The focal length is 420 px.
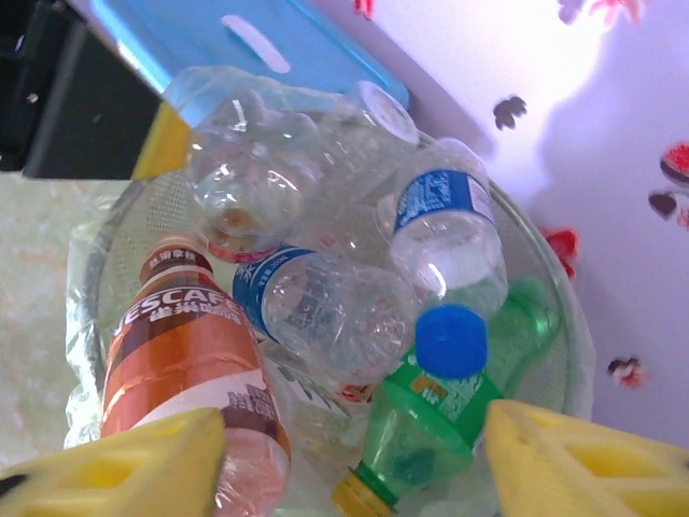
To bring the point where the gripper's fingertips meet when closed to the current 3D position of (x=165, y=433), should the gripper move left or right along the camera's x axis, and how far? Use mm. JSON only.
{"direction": "left", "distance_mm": 36}

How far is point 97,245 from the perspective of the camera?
19.6 centimetres

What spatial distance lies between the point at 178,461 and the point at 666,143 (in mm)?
437

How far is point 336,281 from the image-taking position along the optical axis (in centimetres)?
23.8

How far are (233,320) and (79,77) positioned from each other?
0.337 ft

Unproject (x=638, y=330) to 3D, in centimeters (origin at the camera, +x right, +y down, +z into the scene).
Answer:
(30.8, 7.5, 43.8)

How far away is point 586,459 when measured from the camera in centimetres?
7.0

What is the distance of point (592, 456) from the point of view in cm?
7.0

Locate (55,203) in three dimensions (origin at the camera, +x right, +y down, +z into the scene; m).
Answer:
(-0.358, -0.069, 0.509)

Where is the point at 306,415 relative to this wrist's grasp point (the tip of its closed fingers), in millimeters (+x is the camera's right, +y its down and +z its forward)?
(-22, 39, 110)

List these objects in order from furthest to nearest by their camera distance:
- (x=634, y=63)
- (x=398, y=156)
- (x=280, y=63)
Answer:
(x=280, y=63) → (x=634, y=63) → (x=398, y=156)

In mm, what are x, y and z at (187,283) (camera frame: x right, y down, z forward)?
(-65, 10, 170)

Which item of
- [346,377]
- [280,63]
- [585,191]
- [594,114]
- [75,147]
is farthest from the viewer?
[280,63]

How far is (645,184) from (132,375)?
0.43 metres

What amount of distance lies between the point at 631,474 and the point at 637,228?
1.355 feet

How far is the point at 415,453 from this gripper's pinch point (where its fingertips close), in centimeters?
12.6

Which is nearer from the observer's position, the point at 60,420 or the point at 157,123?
the point at 157,123

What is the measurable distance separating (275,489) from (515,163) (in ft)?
1.48

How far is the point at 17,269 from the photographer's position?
1.498 feet

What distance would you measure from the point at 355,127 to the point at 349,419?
16.9cm

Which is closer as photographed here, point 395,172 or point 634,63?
point 395,172

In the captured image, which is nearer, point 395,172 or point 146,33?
point 395,172

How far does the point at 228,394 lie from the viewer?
12.2 cm

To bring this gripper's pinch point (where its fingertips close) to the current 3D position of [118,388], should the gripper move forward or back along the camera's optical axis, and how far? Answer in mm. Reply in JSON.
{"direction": "forward", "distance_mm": 35}

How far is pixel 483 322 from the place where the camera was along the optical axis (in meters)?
0.19

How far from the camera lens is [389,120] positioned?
25.7cm

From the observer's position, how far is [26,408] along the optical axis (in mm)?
392
